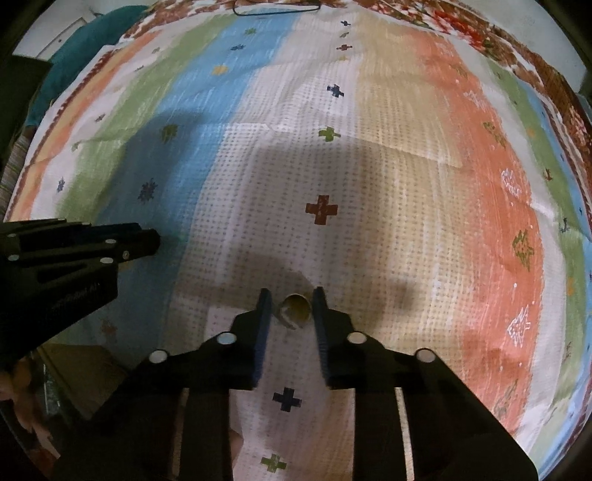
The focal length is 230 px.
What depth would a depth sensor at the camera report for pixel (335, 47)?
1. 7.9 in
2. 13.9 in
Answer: 1
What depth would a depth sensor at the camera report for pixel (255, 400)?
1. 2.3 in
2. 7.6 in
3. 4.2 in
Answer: 3
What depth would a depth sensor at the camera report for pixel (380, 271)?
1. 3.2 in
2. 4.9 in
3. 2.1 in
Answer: 2
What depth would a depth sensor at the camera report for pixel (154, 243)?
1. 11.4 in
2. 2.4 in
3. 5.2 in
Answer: 3
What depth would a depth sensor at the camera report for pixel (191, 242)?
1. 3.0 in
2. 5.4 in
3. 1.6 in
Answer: 2
